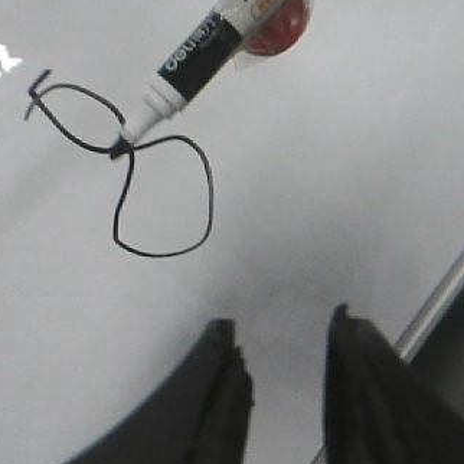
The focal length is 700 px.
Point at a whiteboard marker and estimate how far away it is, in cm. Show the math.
Pixel: (235, 19)
Opposite edges: (193, 32), (224, 62)
Size in the image = sqrt((224 - 193)^2 + (62 - 32)^2) = 43 px
Physical size: about 1.3 cm
Distance from the camera = focal length * physical size / size in the image = 700 * 1.3 / 43 = 21.2 cm
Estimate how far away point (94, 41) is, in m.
0.371
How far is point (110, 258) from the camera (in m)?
0.371
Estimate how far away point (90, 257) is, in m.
0.366
